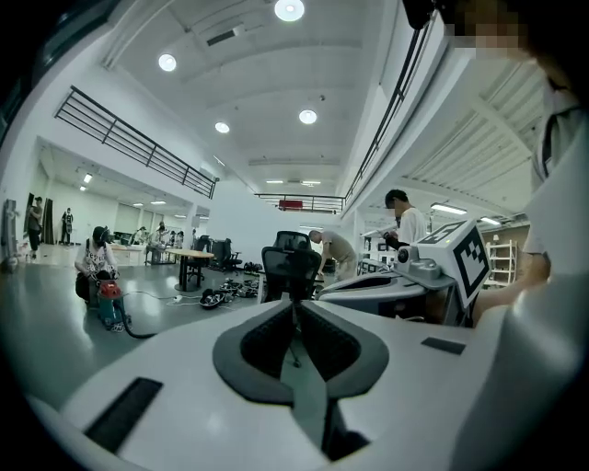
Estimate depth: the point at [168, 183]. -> 3.49 m
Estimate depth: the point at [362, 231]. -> 3.59 m
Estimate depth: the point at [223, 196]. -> 5.46 m
